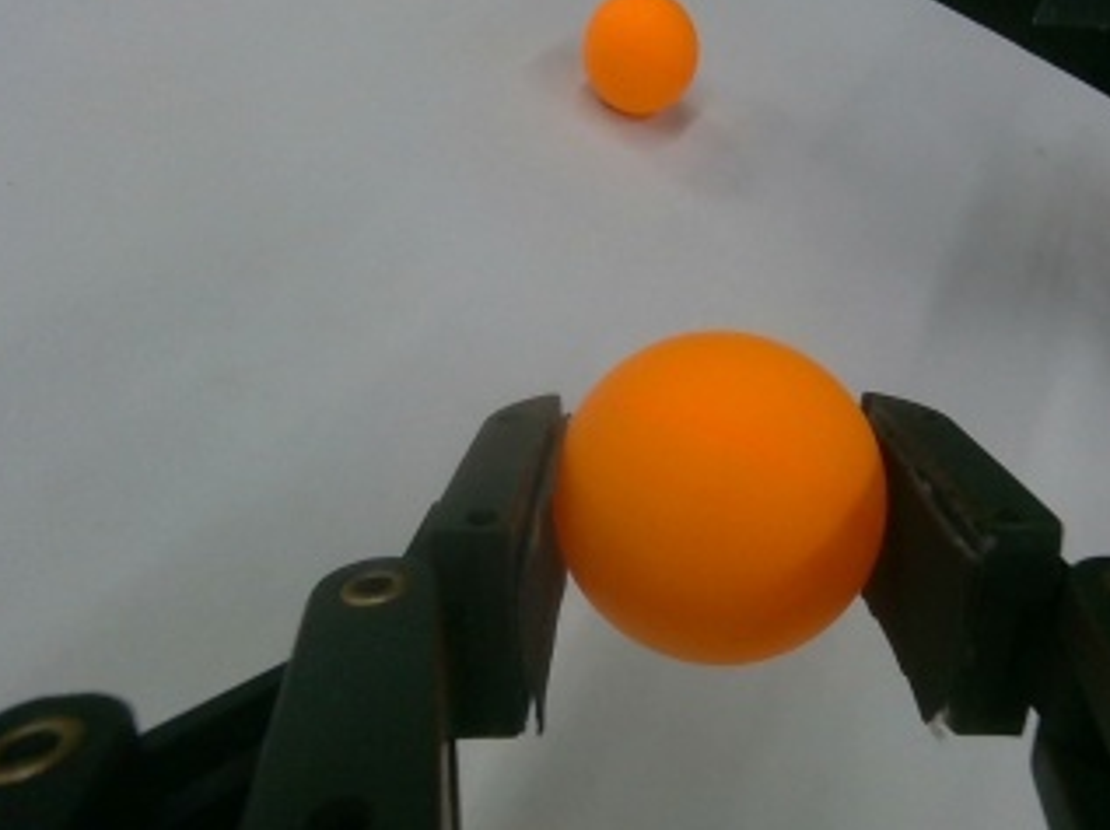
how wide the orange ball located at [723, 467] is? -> 34 mm
